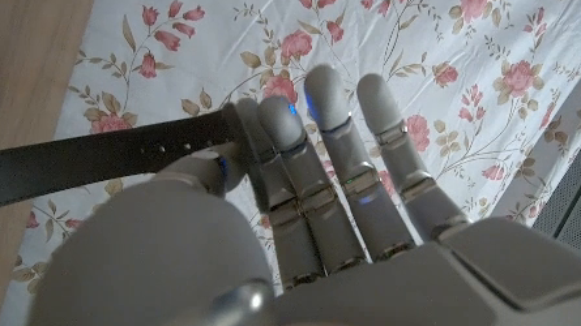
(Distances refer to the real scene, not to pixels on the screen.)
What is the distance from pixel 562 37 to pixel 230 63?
0.559 metres

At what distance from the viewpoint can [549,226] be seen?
3.677ft

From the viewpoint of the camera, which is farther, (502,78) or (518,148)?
(518,148)

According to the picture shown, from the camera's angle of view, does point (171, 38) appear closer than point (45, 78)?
No

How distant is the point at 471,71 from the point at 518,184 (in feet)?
0.872

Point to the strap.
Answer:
(62, 167)

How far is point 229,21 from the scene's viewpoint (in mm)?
390

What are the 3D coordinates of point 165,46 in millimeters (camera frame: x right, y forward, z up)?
(-148, 381, 127)

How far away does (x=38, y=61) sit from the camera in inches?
11.76

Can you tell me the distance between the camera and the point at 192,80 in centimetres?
39.3

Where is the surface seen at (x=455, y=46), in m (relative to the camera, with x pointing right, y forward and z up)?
(0.261, 0.455, 0.167)

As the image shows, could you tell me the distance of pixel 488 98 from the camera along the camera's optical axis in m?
0.484

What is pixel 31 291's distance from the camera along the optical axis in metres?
0.400

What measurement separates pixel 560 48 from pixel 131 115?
27.08 inches

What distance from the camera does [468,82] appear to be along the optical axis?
47.1 centimetres

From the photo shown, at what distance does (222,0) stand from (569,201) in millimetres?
1449

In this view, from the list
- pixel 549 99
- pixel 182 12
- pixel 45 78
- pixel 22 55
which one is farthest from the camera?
pixel 549 99

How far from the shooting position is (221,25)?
1.274 feet
